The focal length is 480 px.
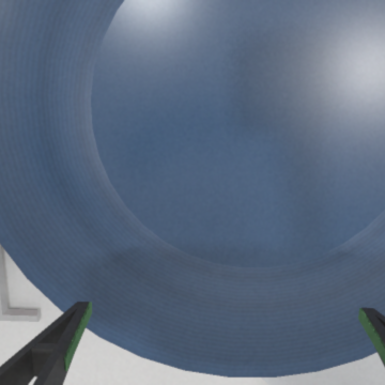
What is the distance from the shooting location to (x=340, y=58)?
20.8 cm

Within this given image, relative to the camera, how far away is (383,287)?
9.26 inches

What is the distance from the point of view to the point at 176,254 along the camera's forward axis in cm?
23.9

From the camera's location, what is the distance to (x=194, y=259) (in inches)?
9.47

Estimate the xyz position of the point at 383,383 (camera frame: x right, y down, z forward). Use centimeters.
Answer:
(10.8, 10.8, 26.9)

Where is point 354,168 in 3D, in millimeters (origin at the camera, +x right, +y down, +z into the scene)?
(77, -11, 224)

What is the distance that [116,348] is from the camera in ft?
0.874

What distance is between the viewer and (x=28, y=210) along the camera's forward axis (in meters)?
0.223

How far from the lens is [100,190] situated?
0.228 m

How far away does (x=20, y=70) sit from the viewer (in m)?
0.205

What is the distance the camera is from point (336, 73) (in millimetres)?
210
